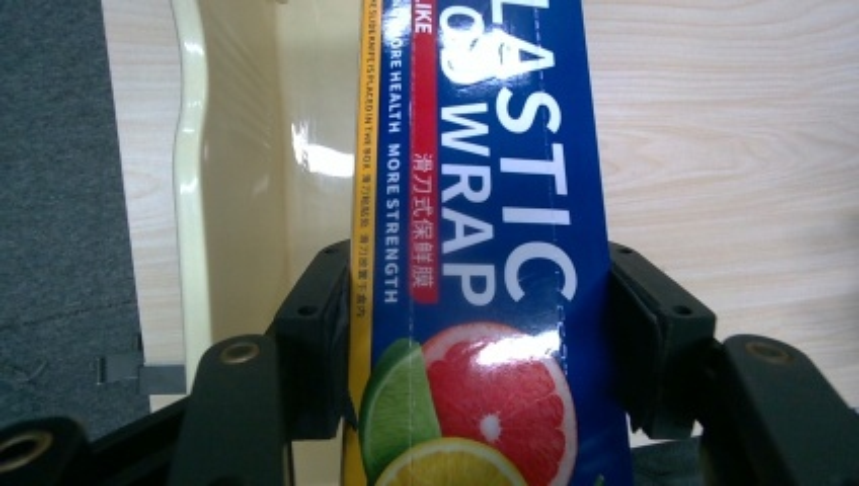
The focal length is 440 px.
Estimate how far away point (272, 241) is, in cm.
27.1
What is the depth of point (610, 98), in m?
0.35
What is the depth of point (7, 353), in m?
0.90
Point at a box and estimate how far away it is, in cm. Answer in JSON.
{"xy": [481, 365], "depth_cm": 8.2}
